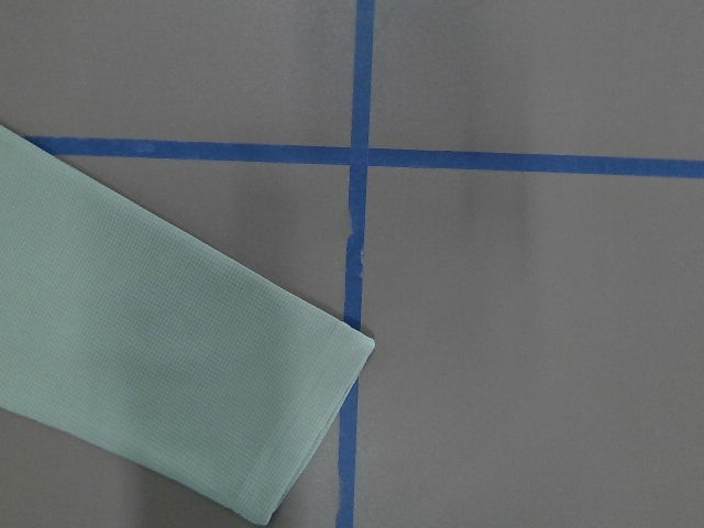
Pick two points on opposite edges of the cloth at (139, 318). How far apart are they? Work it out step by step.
True size ~ 13.2 cm
Opposite edges: (73, 434), (188, 235)
Apparent size = sqrt((188 - 73)**2 + (434 - 235)**2) = 230 px
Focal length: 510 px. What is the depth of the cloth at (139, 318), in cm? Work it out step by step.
Depth = focal length * true size / apparent size = 510 * 13.2 / 230 = 29.3 cm
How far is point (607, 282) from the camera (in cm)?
29.2
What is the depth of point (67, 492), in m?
0.298
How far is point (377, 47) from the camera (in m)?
0.286
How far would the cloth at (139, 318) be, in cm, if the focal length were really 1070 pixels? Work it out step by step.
Depth = focal length * true size / apparent size = 1070 * 13.2 / 230 = 61.4 cm
